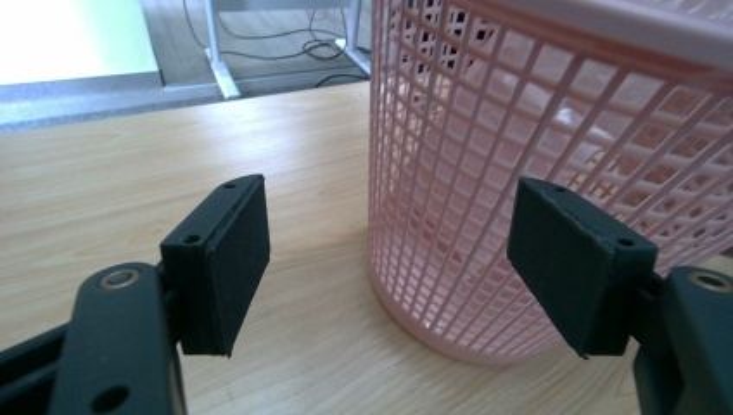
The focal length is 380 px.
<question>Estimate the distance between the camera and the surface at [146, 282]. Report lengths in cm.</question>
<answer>6.9</answer>
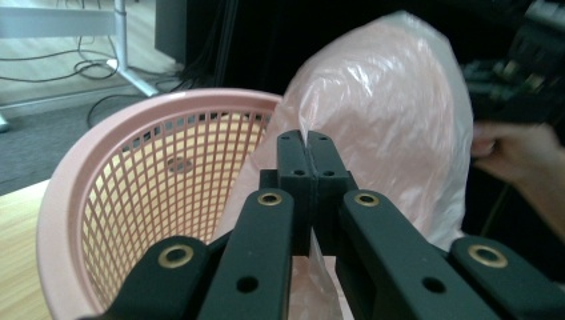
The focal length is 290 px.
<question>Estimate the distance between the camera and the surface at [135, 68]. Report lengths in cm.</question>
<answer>197.2</answer>
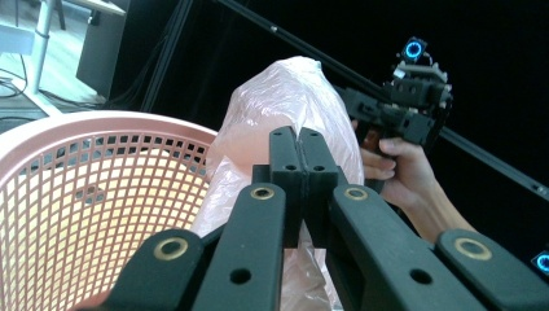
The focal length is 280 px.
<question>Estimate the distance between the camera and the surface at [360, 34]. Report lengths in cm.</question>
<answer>110.8</answer>
